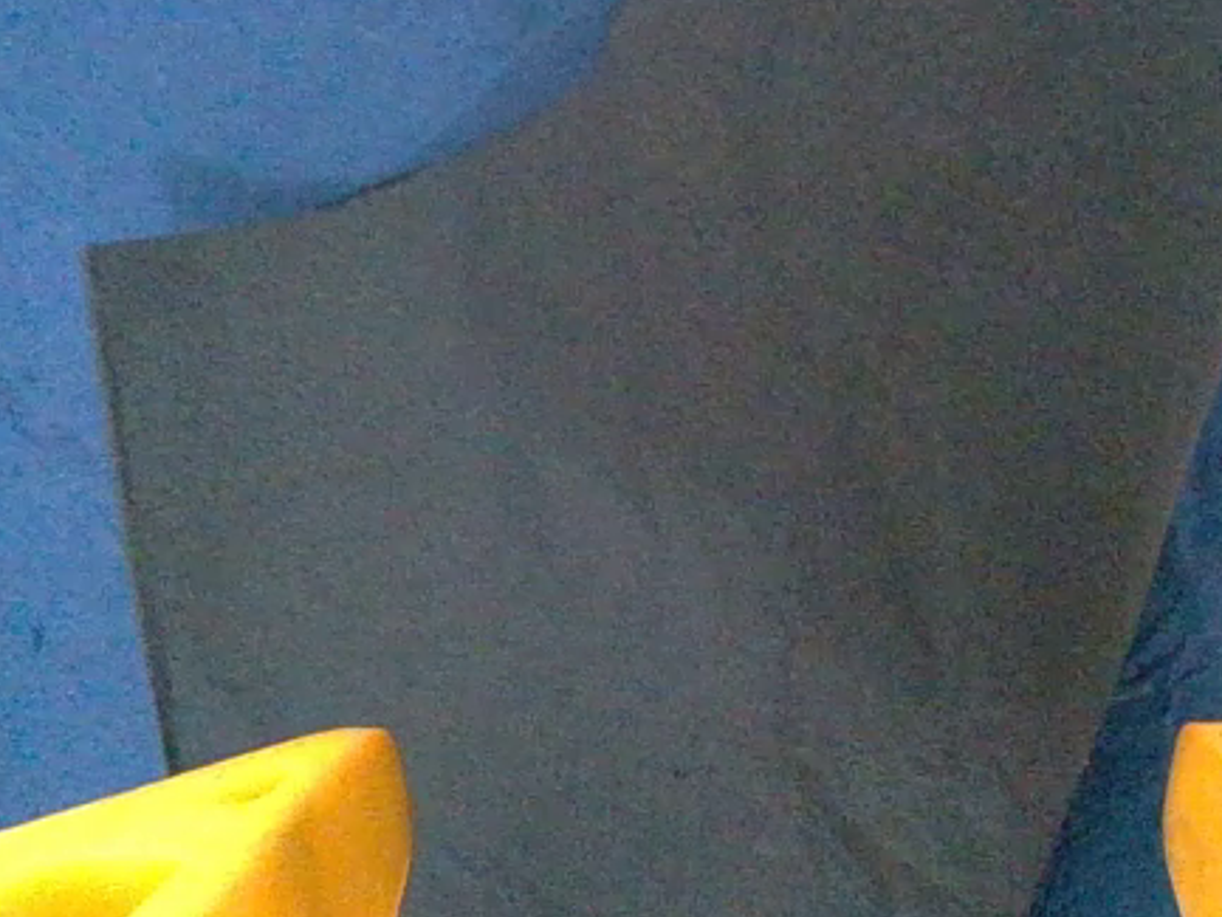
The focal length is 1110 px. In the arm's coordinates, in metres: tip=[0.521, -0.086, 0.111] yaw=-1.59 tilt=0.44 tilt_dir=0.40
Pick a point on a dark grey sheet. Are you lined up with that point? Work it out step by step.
Dark grey sheet: pixel (735, 478)
Going straight down, the gripper lands at: (846, 639)
Offset right in the picture: about -0.014 m
Offset up in the picture: about 0.019 m
Picture right, in the arm's axes = (cos(yaw), sin(yaw)) = (cos(-1.59), sin(-1.59)) = (-0.019, -1.000)
Picture up, in the arm's axes = (-sin(yaw), cos(yaw)) = (1.000, -0.019)
Move = offset right * picture right + offset up * picture up = -0.014 * (-0.019, -1.000) + 0.019 * (1.000, -0.019) = (0.019, 0.014) m
New position = tip + move = (0.521, -0.086) + (0.019, 0.014) = (0.540, -0.072) m
Length of the move = sqrt(0.019^2 + 0.014^2) = 0.024 m
Lined up (within 0.02 m)? 0.024 >= 0.02, so no
